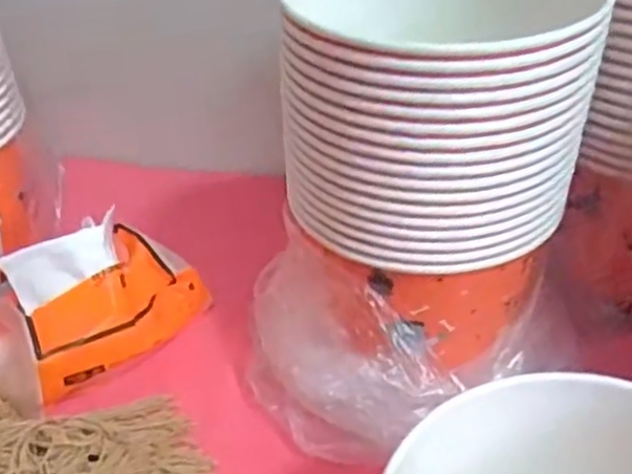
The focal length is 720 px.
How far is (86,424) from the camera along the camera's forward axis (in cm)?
43.2

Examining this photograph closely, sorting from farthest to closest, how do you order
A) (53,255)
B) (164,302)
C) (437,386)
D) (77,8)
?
(77,8)
(164,302)
(53,255)
(437,386)

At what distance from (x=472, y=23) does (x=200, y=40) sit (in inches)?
19.76

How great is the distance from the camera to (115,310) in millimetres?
469

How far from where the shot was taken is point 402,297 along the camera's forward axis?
40.8 cm

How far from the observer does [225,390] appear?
1.640 feet

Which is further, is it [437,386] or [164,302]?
[164,302]

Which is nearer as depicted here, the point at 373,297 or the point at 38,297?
the point at 373,297

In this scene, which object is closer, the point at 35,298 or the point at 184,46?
the point at 35,298

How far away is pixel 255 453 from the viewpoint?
463 mm

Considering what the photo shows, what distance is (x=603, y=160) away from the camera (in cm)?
44.7

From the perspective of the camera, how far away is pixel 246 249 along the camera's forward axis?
1.895 feet

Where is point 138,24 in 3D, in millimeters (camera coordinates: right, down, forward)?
(-200, -240, 799)

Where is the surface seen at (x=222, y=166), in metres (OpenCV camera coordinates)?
(-0.112, -0.085, 0.853)

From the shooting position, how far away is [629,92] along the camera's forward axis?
41.2cm

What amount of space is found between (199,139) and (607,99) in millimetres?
520

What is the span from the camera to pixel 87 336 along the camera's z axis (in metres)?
0.456

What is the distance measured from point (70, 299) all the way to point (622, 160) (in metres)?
0.354

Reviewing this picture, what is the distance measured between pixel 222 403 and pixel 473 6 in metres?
0.302

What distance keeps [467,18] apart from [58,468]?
1.079 ft

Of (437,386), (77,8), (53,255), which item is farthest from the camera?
(77,8)

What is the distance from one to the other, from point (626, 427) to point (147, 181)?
461mm

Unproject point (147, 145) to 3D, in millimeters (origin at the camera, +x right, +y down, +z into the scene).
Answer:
(-199, -108, 835)
